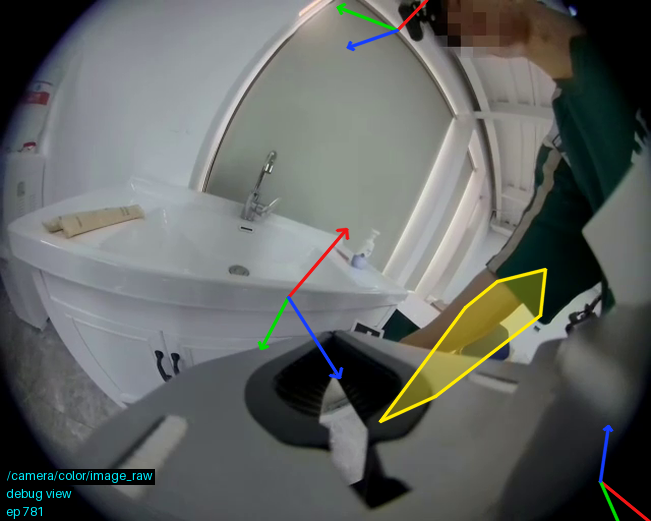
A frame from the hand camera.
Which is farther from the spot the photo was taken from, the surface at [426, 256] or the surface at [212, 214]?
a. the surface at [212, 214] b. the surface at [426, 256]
b
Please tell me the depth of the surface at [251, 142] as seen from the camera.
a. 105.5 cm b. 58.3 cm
b
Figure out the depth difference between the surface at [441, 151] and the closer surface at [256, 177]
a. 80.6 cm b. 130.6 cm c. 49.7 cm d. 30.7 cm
c
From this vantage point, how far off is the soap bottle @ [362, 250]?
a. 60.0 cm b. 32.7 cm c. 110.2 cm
a
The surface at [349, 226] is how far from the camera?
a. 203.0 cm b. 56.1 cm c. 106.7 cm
c
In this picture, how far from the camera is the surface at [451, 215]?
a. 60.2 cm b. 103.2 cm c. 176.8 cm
c
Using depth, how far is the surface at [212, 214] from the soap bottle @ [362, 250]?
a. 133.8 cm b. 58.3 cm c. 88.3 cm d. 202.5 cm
b
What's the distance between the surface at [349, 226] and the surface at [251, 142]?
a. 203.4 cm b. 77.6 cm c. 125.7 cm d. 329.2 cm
b
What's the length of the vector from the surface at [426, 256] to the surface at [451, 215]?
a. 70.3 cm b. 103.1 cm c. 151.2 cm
a
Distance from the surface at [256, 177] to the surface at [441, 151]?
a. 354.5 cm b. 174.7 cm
b
